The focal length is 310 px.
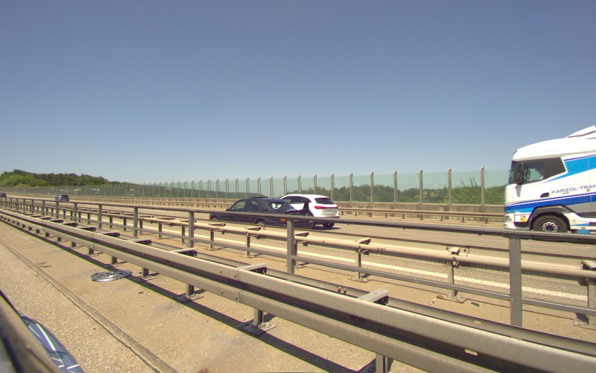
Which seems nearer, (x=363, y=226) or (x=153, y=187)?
(x=363, y=226)

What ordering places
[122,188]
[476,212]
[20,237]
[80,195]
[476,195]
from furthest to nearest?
1. [80,195]
2. [122,188]
3. [476,195]
4. [476,212]
5. [20,237]

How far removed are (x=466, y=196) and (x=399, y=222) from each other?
22382mm

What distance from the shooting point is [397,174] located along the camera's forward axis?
80.2 ft

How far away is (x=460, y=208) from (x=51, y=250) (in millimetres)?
22102

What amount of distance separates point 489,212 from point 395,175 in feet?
23.4

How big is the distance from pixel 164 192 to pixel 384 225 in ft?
156

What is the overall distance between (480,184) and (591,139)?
397 inches

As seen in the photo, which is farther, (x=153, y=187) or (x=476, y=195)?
(x=153, y=187)

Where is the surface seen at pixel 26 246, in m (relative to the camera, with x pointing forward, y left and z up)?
(7.85, 6.75, -1.51)

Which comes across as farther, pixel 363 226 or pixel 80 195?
pixel 80 195

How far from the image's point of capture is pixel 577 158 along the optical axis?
11.0 meters

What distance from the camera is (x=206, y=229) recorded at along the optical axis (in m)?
8.17

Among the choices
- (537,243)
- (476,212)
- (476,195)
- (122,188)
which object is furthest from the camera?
(122,188)

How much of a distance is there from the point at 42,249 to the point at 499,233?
638 inches

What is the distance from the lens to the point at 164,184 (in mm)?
49334

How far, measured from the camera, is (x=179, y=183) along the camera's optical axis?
4709cm

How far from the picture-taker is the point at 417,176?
2339 cm

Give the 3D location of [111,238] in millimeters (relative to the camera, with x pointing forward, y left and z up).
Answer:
(8892, 5231, -1492)

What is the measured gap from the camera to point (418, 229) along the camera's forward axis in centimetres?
730

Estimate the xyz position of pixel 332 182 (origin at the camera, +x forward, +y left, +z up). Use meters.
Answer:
(28.36, -3.56, 0.27)

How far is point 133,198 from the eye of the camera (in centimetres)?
5733

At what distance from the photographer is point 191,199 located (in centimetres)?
4406
